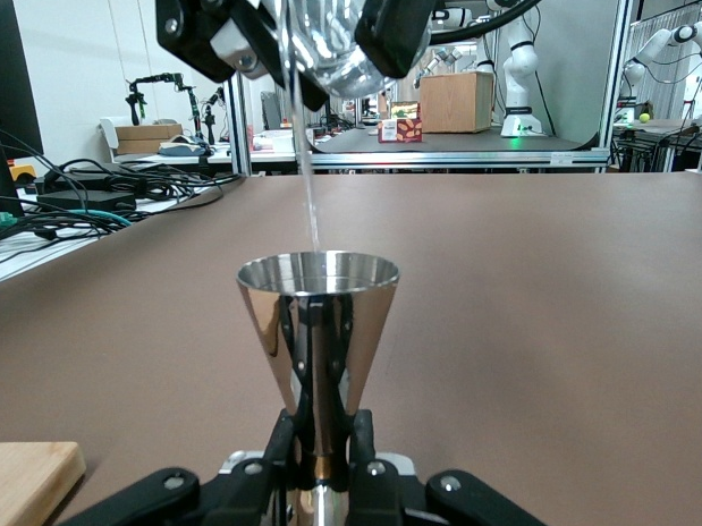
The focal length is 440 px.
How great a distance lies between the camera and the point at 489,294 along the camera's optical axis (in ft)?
1.394

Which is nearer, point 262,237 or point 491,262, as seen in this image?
point 491,262

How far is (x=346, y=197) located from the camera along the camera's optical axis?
90.8 cm

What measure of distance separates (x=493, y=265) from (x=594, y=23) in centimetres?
181.8

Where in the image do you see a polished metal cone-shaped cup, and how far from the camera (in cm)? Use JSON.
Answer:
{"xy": [318, 321], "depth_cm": 10.6}

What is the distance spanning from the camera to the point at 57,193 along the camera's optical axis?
2.921 feet

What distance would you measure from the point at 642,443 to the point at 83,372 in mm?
362

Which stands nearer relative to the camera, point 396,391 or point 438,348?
point 396,391

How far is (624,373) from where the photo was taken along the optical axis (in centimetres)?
29.3

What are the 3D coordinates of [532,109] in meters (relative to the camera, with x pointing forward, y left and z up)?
(2.287, -0.949, 0.803)

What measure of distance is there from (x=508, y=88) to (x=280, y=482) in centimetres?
244.9

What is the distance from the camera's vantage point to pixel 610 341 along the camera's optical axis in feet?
1.095

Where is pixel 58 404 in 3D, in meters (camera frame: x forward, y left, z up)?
(0.282, 0.190, -0.092)

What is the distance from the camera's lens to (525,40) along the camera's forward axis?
6.928ft

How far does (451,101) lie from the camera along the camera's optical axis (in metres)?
2.557

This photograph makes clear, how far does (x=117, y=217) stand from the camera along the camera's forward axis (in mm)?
754

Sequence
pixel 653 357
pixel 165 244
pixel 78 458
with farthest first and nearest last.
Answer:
pixel 165 244, pixel 653 357, pixel 78 458

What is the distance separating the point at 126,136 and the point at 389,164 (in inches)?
55.88
